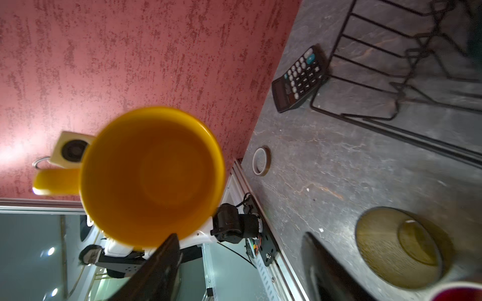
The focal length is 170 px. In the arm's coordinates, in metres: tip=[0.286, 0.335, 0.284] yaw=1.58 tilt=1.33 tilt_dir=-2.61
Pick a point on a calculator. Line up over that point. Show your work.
Calculator: pixel (300, 78)
Going straight down, the gripper lands at: (440, 245)
Offset right in the image: about -0.096 m
Offset up in the image: about 0.362 m
Image right, in the arm's axes = (cos(yaw), sin(yaw)) = (cos(1.58), sin(1.58)) = (-0.009, 1.000)
Image up, in the arm's axes = (-sin(yaw), cos(yaw)) = (-1.000, -0.009)
Move = offset right * image right + offset up * image up = -0.096 * (-0.009, 1.000) + 0.362 * (-1.000, -0.009) = (-0.361, -0.099) m
Target = tip + move = (0.286, 0.335) + (-0.361, -0.099) = (-0.075, 0.236) m
Distance to move = sqrt((-0.361)^2 + (-0.099)^2) = 0.374 m
Already lined up (within 0.02 m)? 0.374 >= 0.02, so no
